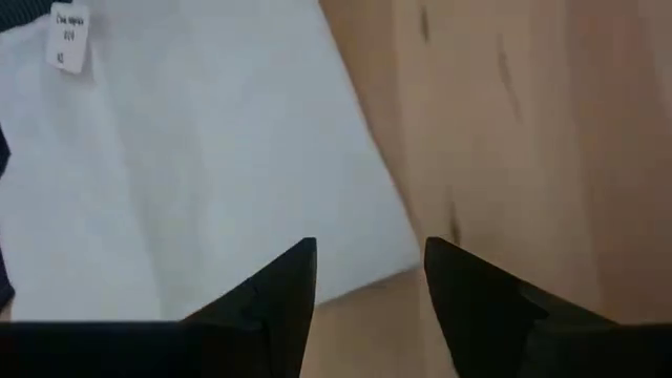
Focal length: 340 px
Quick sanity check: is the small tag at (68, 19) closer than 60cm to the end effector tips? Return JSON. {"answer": true}
